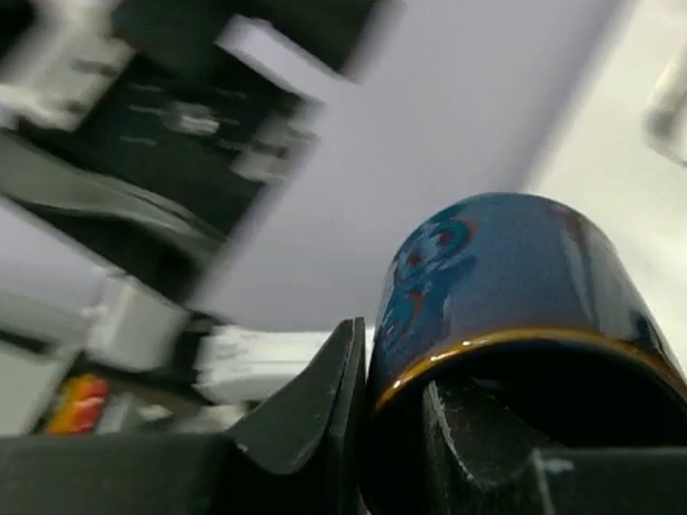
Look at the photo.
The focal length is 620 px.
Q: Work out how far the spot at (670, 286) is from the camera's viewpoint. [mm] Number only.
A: 460
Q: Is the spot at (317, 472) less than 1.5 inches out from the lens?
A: no
